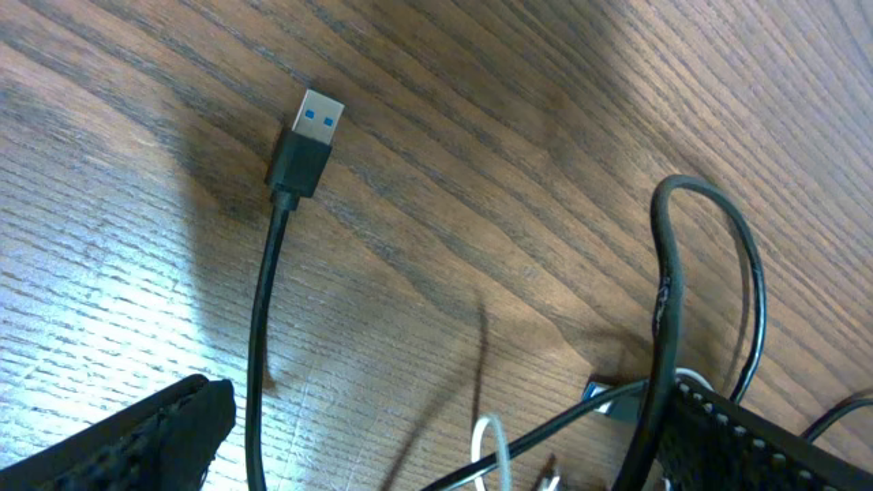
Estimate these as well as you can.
- Must the end effector translate rightward to align with the USB plug @ (306, 143)?
- no
- I need the approach-axis distance from the fingertips to the USB plug @ (306, 143).
- 5.8 cm
- From what the wrist cam shows, up or down to be dead-on the USB plug @ (306, 143)?
- up
